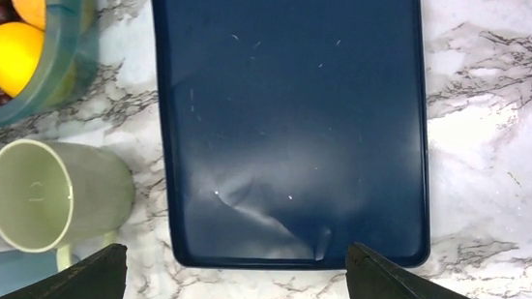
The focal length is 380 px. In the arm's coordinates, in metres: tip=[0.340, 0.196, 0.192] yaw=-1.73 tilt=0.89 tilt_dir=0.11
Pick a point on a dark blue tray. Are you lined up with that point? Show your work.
Dark blue tray: pixel (291, 70)
Going straight down, the gripper lands at: (309, 221)
Gap right in the picture ≈ -0.012 m
Gap up in the picture ≈ 0.123 m
Picture right, in the arm's axes = (cos(yaw), sin(yaw)) = (cos(-1.73), sin(-1.73)) = (-0.159, -0.987)
Picture up, in the arm's axes = (-sin(yaw), cos(yaw)) = (0.987, -0.159)
Move = gap right × picture right + gap up × picture up = -0.012 × (-0.159, -0.987) + 0.123 × (0.987, -0.159) = (0.123, -0.008) m
Target = tip + move = (0.340, 0.196) + (0.123, -0.008) = (0.463, 0.188) m
Distance to move = √(0.123² + (-0.008)²) = 0.123 m
Lined up (within 0.02 m)? 0.123 ≥ 0.02, so no
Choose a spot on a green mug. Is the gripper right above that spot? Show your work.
Green mug: pixel (55, 195)
Going straight down, the gripper lands at: (309, 221)
Gap right in the picture ≈ -0.228 m
Gap up in the picture ≈ 0.023 m
Picture right, in the arm's axes = (cos(yaw), sin(yaw)) = (cos(-1.73), sin(-1.73)) = (-0.159, -0.987)
Picture up, in the arm's axes = (-sin(yaw), cos(yaw)) = (0.987, -0.159)
Move = gap right × picture right + gap up × picture up = -0.228 × (-0.159, -0.987) + 0.023 × (0.987, -0.159) = (0.059, 0.221) m
Target = tip + move = (0.340, 0.196) + (0.059, 0.221) = (0.399, 0.417) m
Distance to move = √(0.059² + 0.221²) = 0.229 m
Lined up (within 0.02 m)? 0.229 ≥ 0.02, so no
